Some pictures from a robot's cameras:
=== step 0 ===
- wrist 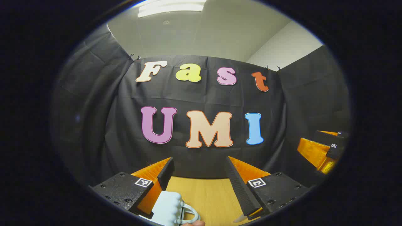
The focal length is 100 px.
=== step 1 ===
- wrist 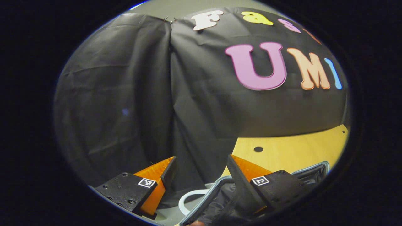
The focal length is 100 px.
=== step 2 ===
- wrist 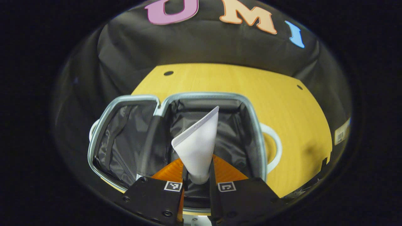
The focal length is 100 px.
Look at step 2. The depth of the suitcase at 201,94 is 10.0 inches.
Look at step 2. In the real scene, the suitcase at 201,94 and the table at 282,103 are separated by 14.4 inches, point to point.
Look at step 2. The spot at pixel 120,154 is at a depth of 7.3 inches.
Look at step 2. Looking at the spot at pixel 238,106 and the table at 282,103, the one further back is the table at 282,103.
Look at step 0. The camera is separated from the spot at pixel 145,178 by 3.0 inches.
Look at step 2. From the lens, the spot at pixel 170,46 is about 16.2 inches away.
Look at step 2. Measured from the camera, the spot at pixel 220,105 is 10.2 inches away.
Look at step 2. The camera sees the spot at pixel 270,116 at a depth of 11.6 inches.
